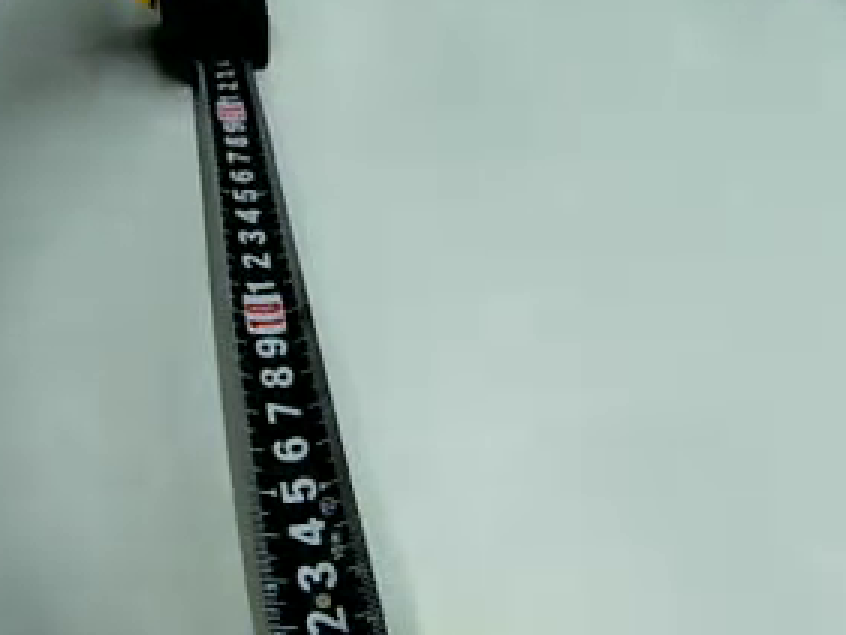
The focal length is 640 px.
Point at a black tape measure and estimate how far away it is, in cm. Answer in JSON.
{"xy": [317, 591], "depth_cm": 12.3}
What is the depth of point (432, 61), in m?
0.250
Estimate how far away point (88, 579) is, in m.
0.138
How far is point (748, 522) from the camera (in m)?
0.136
